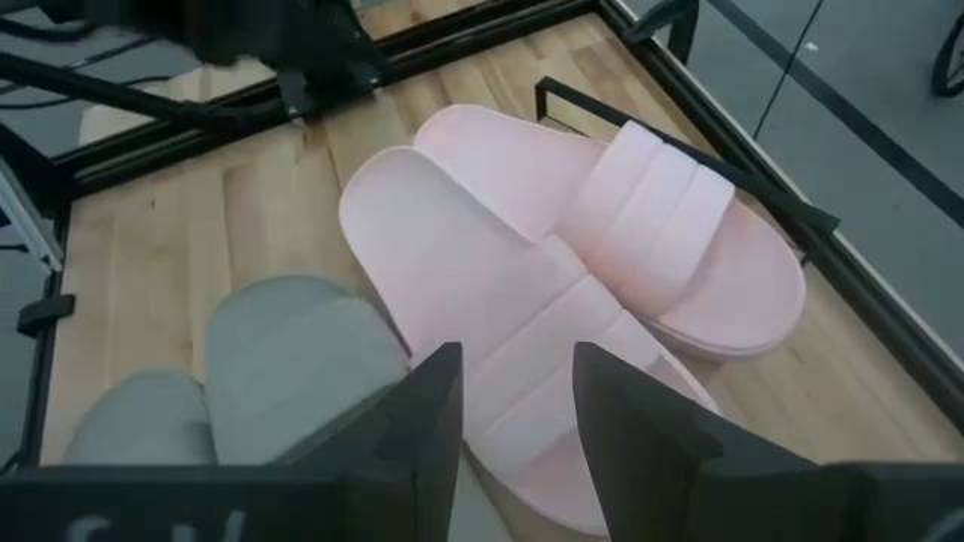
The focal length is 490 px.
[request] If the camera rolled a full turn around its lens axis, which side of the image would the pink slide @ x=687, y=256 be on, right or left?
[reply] Right.
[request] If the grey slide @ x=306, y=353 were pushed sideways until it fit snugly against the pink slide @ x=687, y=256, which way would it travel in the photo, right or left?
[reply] Right.
